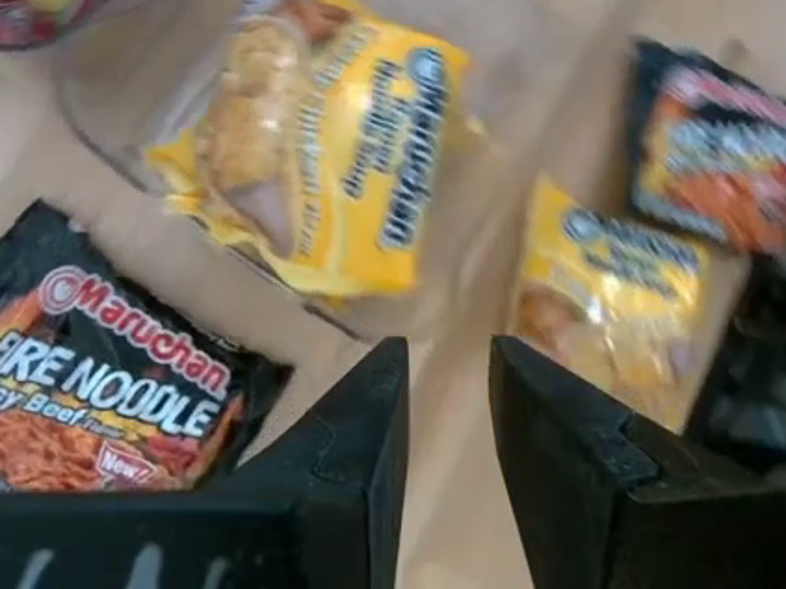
What forward distance along the tool axis separates the fingertips from the dark Fire Noodle packet seen at (x=67, y=383)?
Answer: 13 cm along the approach axis.
Move the jaws to point at the dark Fire Noodle packet seen at (x=67, y=383): how far each way?
Answer: Shift it 16 cm left and 9 cm down.
